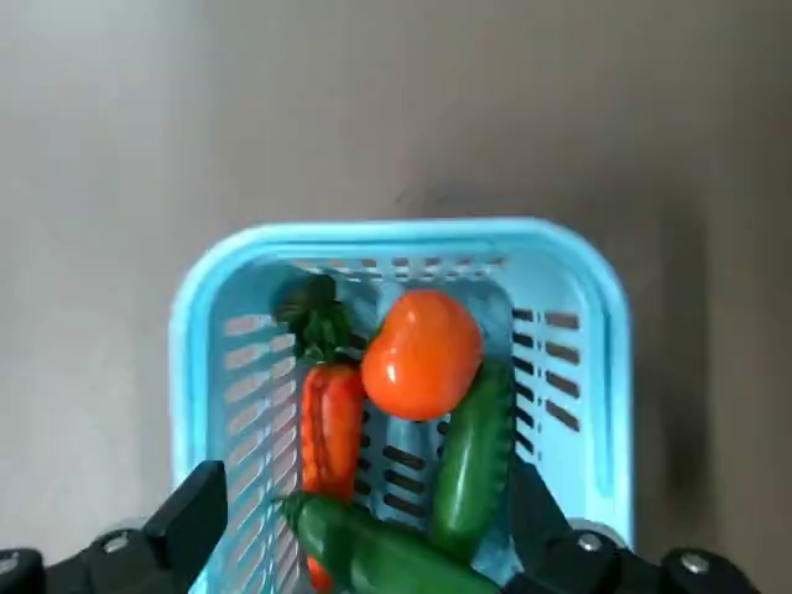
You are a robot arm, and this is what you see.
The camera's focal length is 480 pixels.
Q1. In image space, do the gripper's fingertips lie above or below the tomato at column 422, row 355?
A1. below

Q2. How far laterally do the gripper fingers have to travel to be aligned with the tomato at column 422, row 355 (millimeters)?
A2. 23mm right

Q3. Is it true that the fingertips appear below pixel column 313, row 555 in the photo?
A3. no

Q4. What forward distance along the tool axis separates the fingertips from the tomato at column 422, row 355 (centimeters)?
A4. ~12.5cm

